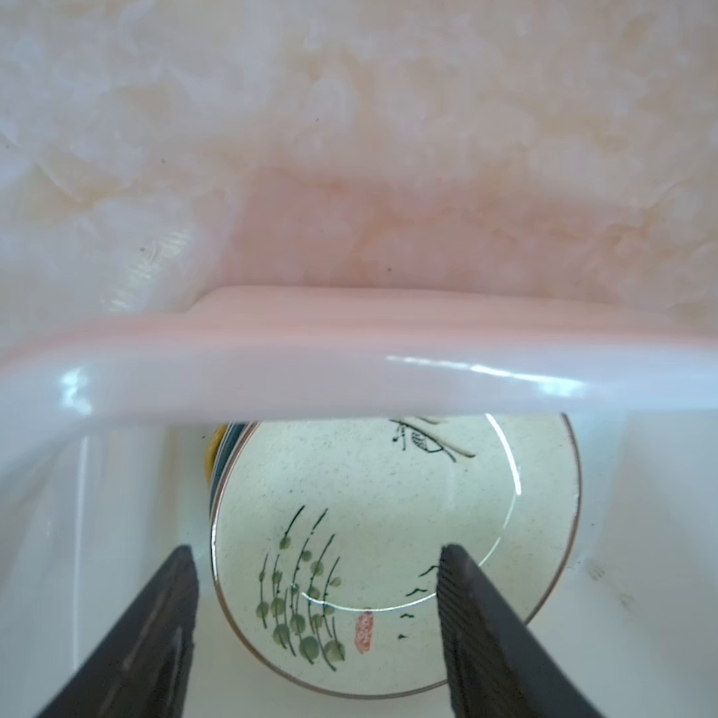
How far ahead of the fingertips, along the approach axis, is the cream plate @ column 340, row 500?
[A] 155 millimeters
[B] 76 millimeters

B

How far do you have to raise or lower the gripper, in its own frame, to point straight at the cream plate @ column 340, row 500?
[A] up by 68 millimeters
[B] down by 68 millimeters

B

